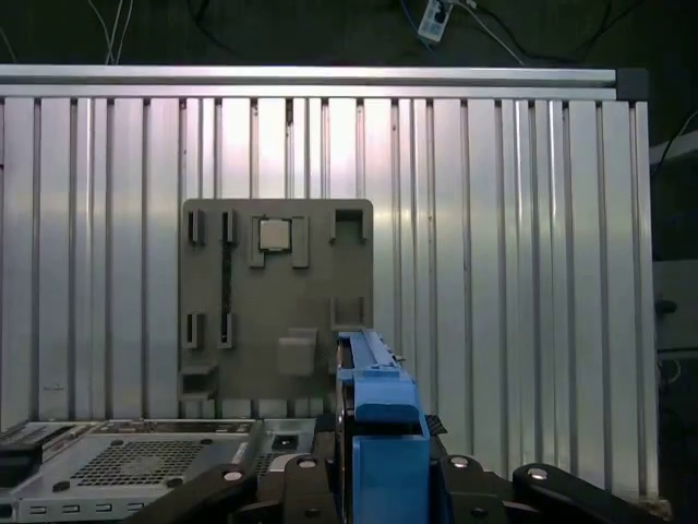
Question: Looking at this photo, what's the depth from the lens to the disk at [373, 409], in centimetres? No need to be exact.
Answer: 12 centimetres

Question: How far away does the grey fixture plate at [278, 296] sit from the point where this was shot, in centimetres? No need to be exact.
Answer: 47 centimetres

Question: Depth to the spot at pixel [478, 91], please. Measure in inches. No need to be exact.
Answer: 19 inches

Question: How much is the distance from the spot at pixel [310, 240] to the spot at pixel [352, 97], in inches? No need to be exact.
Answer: 7 inches

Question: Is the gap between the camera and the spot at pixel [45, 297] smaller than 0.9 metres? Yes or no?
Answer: yes

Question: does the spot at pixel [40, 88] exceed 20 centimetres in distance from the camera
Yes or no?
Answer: yes

